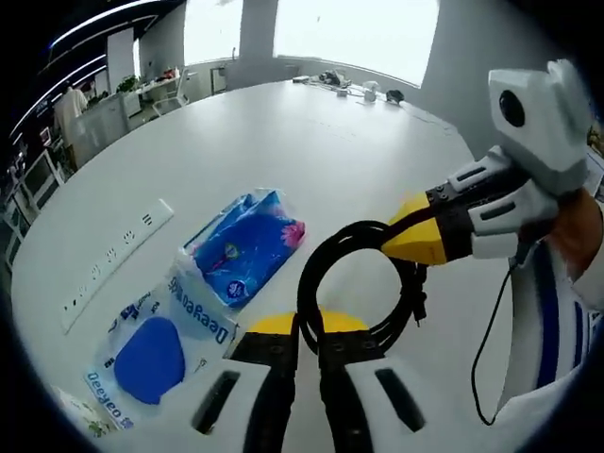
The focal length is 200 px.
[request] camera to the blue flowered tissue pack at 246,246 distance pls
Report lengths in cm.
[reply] About 21.3 centimeters
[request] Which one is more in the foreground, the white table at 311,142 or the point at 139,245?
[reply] The point at 139,245
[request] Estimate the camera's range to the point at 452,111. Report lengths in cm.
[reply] About 125.8 centimeters
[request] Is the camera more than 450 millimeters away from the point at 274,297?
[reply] Nope
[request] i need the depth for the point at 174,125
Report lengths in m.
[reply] About 0.471 meters
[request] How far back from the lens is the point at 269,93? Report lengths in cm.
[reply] About 74.1 centimeters
